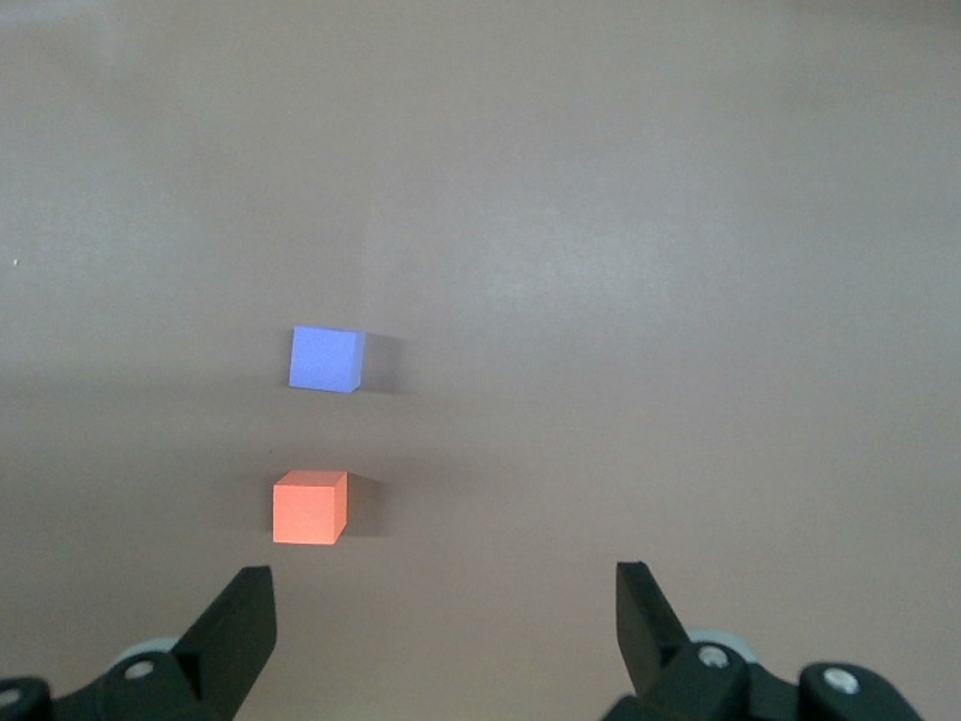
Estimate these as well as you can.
The estimated width of the orange block seen at [308, 496] is 7.2 centimetres.
The distance from the camera to the blue block seen at [328, 353] is 56.3 centimetres.
